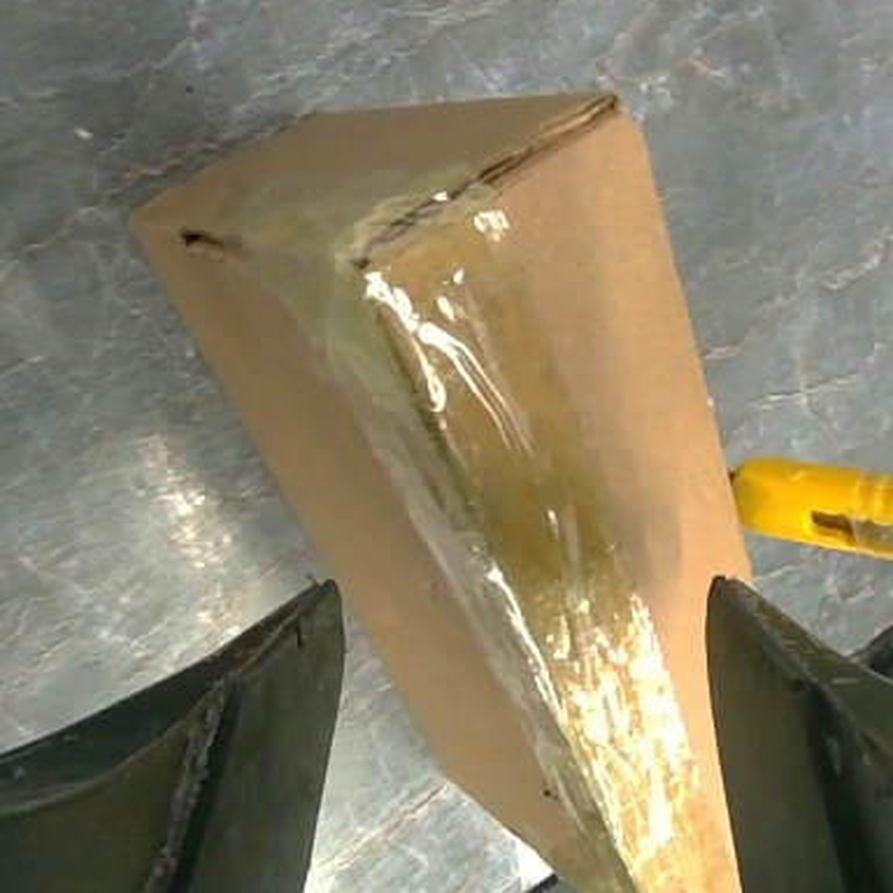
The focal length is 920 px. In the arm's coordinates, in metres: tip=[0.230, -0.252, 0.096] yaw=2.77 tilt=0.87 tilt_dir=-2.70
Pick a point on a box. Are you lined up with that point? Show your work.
Box: at (424, 294)
Where the gripper would land, going straight down: (520, 607)
Offset right in the picture ≈ -0.021 m
Offset up in the picture ≈ 0.052 m
Picture right, in the arm's axes = (cos(yaw), sin(yaw)) = (cos(2.77), sin(2.77)) = (-0.932, 0.363)
Picture up, in the arm's axes = (-sin(yaw), cos(yaw)) = (-0.363, -0.932)
Move = offset right × picture right + offset up × picture up = -0.021 × (-0.932, 0.363) + 0.052 × (-0.363, -0.932) = (0.001, -0.056) m
New position = tip + move = (0.230, -0.252) + (0.001, -0.056) = (0.231, -0.308) m
Distance to move = √(0.001² + (-0.056)²) = 0.056 m
Lined up (within 0.02 m)? 0.056 ≥ 0.02, so no
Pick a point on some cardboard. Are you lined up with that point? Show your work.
Cardboard: at (591, 287)
Where the gripper would land, going straight down: (520, 607)
Offset right in the picture ≈ 0.008 m
Offset up in the picture ≈ 0.051 m
Picture right, in the arm's axes = (cos(yaw), sin(yaw)) = (cos(2.77), sin(2.77)) = (-0.932, 0.363)
Picture up, in the arm's axes = (-sin(yaw), cos(yaw)) = (-0.363, -0.932)
Move = offset right × picture right + offset up × picture up = 0.008 × (-0.932, 0.363) + 0.051 × (-0.363, -0.932) = (-0.026, -0.045) m
New position = tip + move = (0.230, -0.252) + (-0.026, -0.045) = (0.204, -0.297) m
Distance to move = √((-0.026)² + (-0.045)²) = 0.052 m
Lined up (within 0.02 m)? 0.052 ≥ 0.02, so no
